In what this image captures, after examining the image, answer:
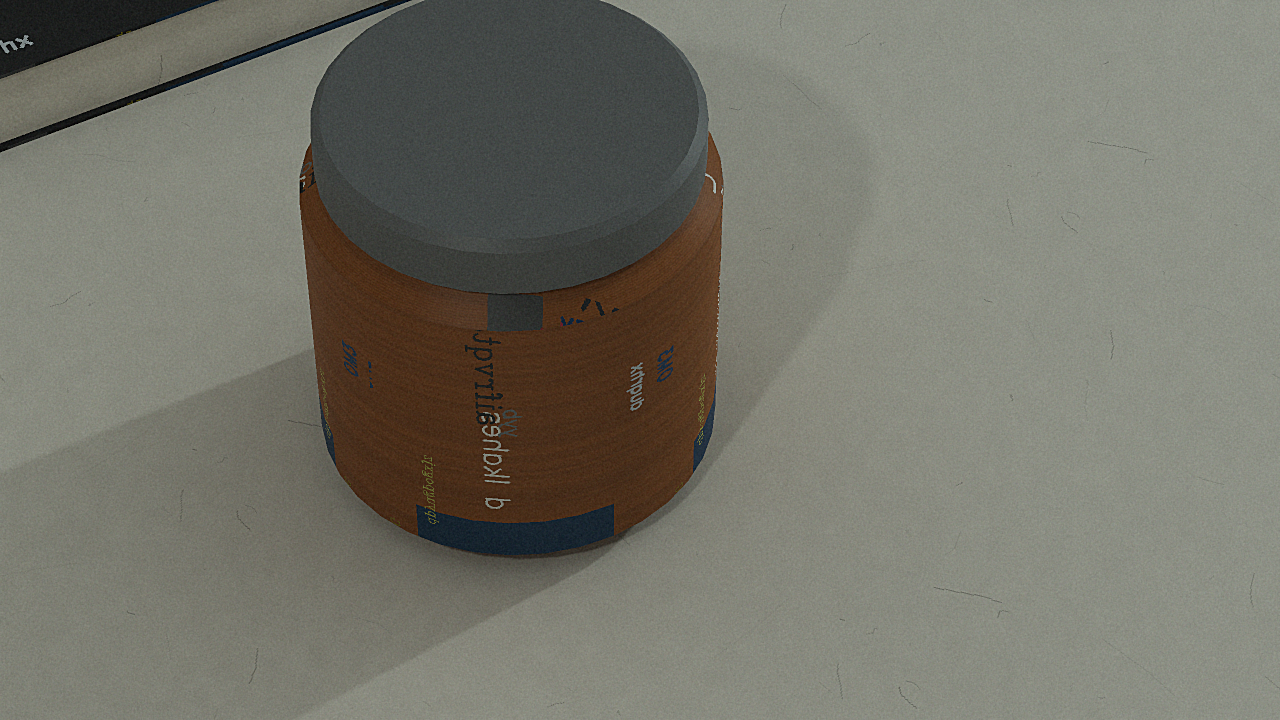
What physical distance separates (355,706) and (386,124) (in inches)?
4.75

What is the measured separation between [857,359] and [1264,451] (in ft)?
0.308

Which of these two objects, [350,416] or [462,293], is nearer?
[462,293]

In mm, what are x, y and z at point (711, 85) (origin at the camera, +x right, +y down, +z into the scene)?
(18, -69, 766)

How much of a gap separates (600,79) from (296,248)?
128mm

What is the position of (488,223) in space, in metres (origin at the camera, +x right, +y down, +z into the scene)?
(-0.030, -0.027, 0.595)

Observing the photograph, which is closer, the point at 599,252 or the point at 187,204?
the point at 599,252

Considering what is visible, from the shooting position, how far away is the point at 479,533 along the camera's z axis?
0.648 metres

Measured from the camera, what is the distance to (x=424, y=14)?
0.638 metres

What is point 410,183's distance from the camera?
1.976ft

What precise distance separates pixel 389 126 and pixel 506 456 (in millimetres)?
72

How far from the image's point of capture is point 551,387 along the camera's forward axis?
0.615 m

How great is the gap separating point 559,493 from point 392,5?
7.66 inches

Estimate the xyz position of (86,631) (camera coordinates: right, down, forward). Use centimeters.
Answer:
(-11.7, 5.7, 64.4)

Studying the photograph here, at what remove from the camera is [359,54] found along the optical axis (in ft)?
2.064

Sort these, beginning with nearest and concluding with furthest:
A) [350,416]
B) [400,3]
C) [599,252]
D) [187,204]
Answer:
[599,252]
[350,416]
[187,204]
[400,3]

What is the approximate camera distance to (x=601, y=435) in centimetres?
63.1

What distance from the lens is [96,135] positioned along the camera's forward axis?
2.466 feet

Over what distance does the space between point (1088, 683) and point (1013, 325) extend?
0.105 meters

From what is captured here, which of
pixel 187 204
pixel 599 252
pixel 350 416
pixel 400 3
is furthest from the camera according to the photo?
pixel 400 3

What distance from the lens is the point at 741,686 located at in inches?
25.03

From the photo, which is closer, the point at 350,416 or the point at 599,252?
the point at 599,252

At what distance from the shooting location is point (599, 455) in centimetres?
63.5
